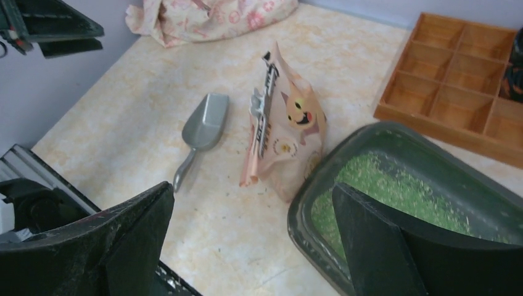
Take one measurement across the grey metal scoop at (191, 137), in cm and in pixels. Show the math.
Actual span ≈ 7.1 cm
Opposite edges: (182, 131), (208, 149)
Apparent span = sqrt((208 - 182)^2 + (149 - 131)^2) = 32 px
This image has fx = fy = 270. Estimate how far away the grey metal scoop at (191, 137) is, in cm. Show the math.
Depth = focal length * actual span / apparent span = 270 * 7.1 / 32 = 59.9 cm
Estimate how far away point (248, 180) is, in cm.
36.4
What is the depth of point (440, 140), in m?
0.490
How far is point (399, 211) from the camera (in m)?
0.098
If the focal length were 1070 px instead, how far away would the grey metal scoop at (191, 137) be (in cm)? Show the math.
Depth = focal length * actual span / apparent span = 1070 * 7.1 / 32 = 237.4 cm
